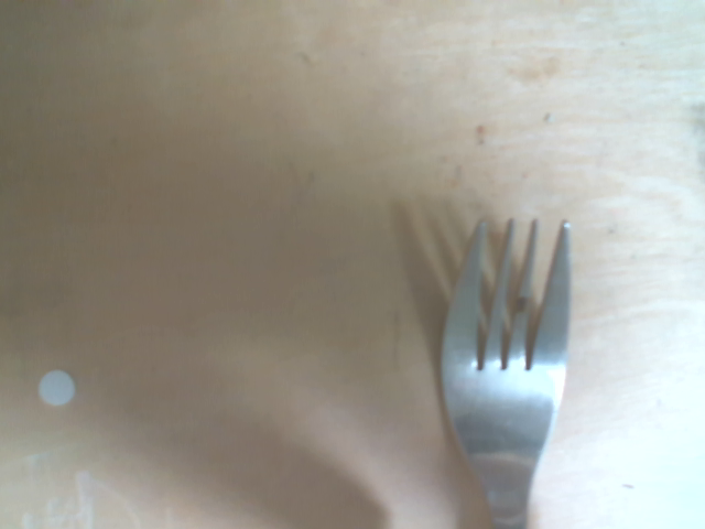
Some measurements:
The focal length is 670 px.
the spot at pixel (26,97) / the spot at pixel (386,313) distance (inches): 3.7
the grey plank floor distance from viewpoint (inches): grey plank floor not visible
